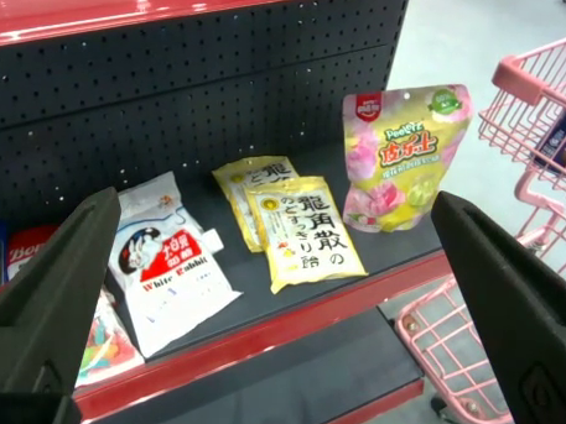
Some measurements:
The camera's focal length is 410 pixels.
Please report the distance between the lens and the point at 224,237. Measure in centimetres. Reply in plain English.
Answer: The point at 224,237 sits 58.4 cm from the camera.
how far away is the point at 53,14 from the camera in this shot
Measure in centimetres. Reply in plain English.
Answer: Along the camera's viewing axis, the point at 53,14 is 17.2 cm out.
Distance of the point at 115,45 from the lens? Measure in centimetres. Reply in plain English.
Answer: From the viewpoint of this photo, the point at 115,45 is 48.8 cm away.
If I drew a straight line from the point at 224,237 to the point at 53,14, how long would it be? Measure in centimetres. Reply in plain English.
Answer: The vector from the point at 224,237 to the point at 53,14 has a length of 43.1 cm.
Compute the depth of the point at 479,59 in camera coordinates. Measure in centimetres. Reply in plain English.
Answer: From the viewpoint of this photo, the point at 479,59 is 246.6 cm away.
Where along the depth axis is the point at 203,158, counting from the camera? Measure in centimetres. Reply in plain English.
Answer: Looking through the camera, the point at 203,158 is about 65.7 cm away.
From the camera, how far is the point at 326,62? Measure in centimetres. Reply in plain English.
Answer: The point at 326,62 is at a depth of 65.0 cm.
